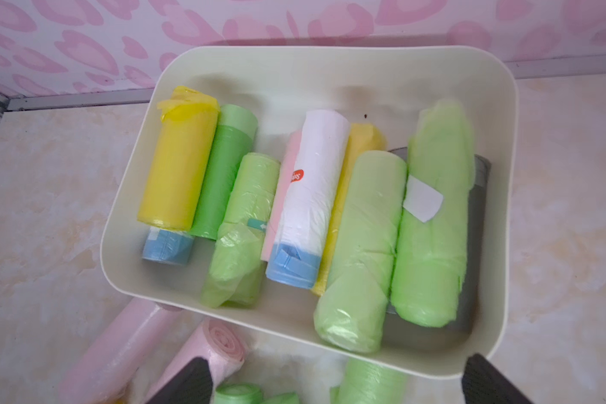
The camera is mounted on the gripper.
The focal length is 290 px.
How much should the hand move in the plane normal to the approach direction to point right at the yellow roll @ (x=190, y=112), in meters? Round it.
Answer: left: 0.15, up: 0.04
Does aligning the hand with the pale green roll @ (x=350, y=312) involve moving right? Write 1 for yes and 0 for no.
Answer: 1
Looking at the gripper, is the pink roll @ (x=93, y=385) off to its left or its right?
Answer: left
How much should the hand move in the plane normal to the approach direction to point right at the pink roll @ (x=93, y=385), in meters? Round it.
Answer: left: 0.24, down: 0.18
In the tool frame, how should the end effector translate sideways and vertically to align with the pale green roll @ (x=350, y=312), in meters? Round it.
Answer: right: 0.01, down: 0.07
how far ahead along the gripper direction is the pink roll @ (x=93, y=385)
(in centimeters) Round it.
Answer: 12
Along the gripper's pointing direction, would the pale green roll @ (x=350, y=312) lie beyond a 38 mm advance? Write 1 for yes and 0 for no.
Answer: 1
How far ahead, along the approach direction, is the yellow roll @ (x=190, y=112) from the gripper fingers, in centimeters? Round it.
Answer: 24
